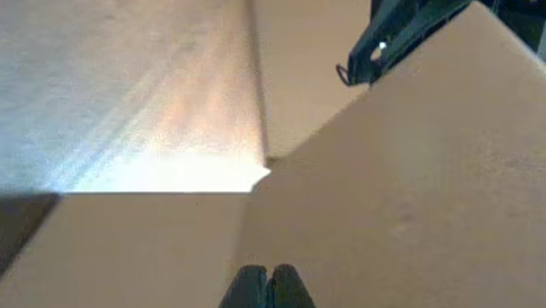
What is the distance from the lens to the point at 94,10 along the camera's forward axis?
29.7cm

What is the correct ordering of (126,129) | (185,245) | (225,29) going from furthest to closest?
(225,29), (126,129), (185,245)

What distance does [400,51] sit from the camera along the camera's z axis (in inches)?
8.80

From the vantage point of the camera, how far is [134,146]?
0.355m

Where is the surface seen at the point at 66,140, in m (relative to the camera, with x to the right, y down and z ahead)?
(-0.108, -0.007, 0.267)

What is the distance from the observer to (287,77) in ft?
3.131

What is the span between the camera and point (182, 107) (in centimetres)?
45.7

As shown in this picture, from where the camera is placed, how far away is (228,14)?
0.642m

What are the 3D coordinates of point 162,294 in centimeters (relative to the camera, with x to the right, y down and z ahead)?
(-4.1, 5.2, 19.4)

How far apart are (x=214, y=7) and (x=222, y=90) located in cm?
9.8

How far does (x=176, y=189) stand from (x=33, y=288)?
0.763ft

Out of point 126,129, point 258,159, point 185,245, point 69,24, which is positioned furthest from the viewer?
point 258,159

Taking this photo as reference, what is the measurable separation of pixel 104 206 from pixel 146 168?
0.406 ft

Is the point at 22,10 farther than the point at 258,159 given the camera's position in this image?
No

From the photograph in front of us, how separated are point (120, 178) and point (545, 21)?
262mm

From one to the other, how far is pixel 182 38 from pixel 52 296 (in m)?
0.300

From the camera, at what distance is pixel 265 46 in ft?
3.048

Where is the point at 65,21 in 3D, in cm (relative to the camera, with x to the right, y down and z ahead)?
(-11.0, -7.0, 26.4)

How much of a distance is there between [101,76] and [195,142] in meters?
0.196

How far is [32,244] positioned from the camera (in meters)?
0.236

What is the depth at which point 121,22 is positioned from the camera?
334 millimetres

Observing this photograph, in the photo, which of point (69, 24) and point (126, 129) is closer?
point (69, 24)
